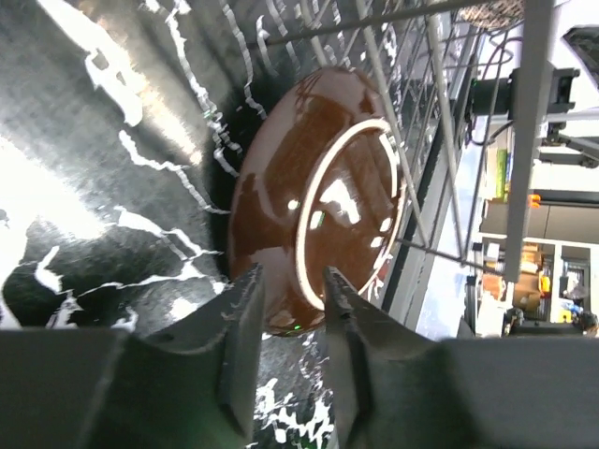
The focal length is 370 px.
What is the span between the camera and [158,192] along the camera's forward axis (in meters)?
0.133

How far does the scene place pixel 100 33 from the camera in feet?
0.360

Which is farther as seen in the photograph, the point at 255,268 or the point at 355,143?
the point at 355,143

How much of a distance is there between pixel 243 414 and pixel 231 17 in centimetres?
15.2

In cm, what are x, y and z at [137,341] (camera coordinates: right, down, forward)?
(-1.6, 1.1, 3.4)

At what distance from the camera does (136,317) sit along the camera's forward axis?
13.0cm

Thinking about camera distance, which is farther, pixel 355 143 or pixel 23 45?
pixel 355 143

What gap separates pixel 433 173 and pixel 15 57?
485mm

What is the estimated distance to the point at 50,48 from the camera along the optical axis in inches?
3.90

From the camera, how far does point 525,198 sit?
0.597ft

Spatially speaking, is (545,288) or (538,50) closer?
(538,50)

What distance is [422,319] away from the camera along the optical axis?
1.702ft

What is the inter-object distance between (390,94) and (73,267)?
11.78 inches

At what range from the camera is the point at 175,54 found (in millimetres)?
133

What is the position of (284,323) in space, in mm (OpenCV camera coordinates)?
(-8, 47, 181)

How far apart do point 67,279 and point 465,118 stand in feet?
2.161

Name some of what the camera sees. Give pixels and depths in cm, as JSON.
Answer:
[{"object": "glossy red plate", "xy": [318, 196], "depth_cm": 16.1}]

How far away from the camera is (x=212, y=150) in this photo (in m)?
0.154
